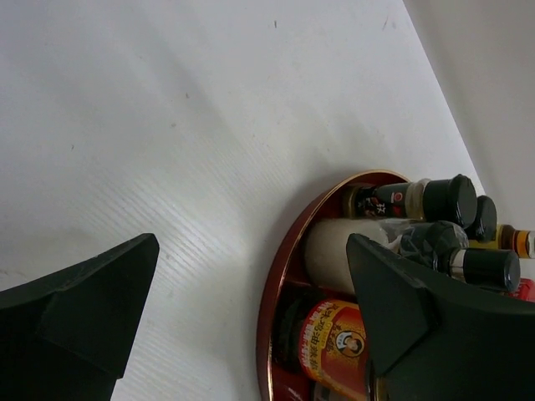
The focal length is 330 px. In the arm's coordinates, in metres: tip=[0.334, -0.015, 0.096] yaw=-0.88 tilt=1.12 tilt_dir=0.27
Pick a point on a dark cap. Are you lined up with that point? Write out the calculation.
Dark cap: pixel (450, 200)
Going straight down, the gripper lands at: (171, 239)
Gap right in the picture ≈ 0.163 m
Gap up in the picture ≈ 0.028 m
Picture right, in the arm's axes = (cos(yaw), sin(yaw)) = (cos(-0.88), sin(-0.88)) = (0.637, -0.771)
Picture up, in the arm's axes = (-sin(yaw), cos(yaw)) = (0.771, 0.637)
Move = gap right × picture right + gap up × picture up = 0.163 × (0.637, -0.771) + 0.028 × (0.771, 0.637) = (0.125, -0.108) m
Target = tip + move = (0.334, -0.015) + (0.125, -0.108) = (0.459, -0.123) m
Length of the move = √(0.125² + (-0.108)²) = 0.165 m
Lined up (within 0.02 m)? 0.165 ≥ 0.02, so no
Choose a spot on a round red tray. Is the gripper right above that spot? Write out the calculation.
Round red tray: pixel (281, 384)
Going straight down, the gripper lands at: (171, 239)
Gap right in the picture ≈ 0.093 m
Gap up in the picture ≈ -0.117 m
Picture right, in the arm's axes = (cos(yaw), sin(yaw)) = (cos(-0.88), sin(-0.88)) = (0.637, -0.771)
Picture up, in the arm's axes = (-sin(yaw), cos(yaw)) = (0.771, 0.637)
Move = gap right × picture right + gap up × picture up = 0.093 × (0.637, -0.771) + (-0.117) × (0.771, 0.637) = (-0.031, -0.146) m
Target = tip + move = (0.334, -0.015) + (-0.031, -0.146) = (0.303, -0.161) m
Length of the move = √((-0.031)² + (-0.146)²) = 0.149 m
Lined up (within 0.02 m)? 0.149 ≥ 0.02, so no
